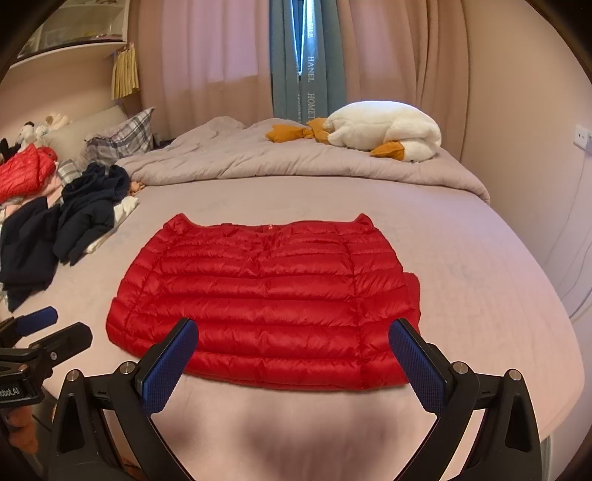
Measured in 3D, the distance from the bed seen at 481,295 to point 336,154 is 24.8 inches.
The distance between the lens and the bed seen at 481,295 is 12.3 inches.
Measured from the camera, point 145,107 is 44.9 inches away.
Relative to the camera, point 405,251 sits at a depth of 16.6 inches.
